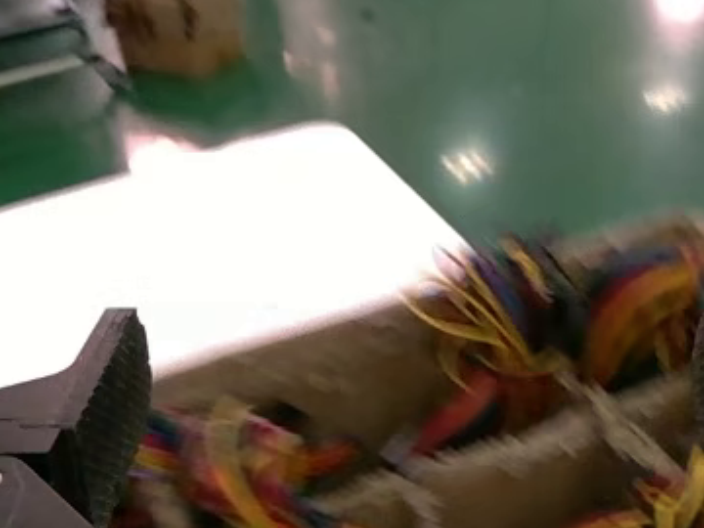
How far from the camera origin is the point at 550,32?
7.707 feet

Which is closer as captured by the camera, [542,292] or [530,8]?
[542,292]

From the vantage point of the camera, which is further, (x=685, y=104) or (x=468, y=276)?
(x=685, y=104)

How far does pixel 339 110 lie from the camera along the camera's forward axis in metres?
2.134

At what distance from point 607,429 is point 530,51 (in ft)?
6.866

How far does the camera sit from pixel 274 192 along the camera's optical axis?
2.914 ft

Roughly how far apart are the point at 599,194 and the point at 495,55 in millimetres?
706

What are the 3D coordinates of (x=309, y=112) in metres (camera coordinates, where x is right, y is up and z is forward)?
(-0.104, 0.379, 2.158)

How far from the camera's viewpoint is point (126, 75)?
2492mm

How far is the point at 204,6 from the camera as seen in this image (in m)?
2.387

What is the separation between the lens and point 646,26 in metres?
2.294

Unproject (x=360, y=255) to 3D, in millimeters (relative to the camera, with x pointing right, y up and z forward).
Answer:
(8, 8, 777)

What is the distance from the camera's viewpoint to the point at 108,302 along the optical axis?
76.9cm

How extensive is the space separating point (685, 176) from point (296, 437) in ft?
5.109

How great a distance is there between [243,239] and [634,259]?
1.776 feet

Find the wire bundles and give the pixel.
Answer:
(654,523)

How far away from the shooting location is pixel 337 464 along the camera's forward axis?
0.340m

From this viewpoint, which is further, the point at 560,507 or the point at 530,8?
the point at 530,8
